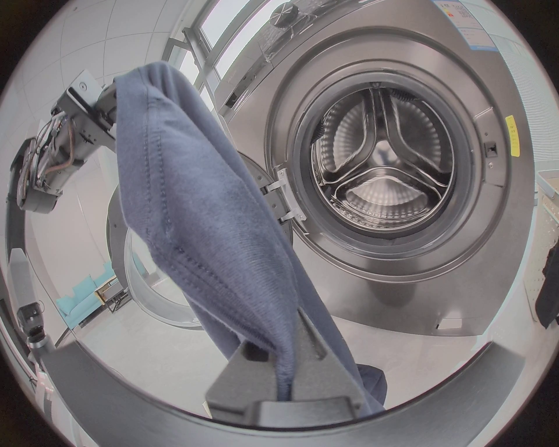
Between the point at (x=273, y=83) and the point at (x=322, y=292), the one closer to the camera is the point at (x=273, y=83).
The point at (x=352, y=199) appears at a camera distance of 53.9 cm.
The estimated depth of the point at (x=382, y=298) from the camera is 29.8 cm.
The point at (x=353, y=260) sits 31.8 cm from the camera.
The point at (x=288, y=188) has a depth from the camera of 34.4 cm.
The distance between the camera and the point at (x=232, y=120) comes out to 33.8 cm.
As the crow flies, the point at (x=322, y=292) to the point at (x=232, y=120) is 56.1 cm.
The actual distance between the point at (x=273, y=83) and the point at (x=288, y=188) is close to 22.4 cm.
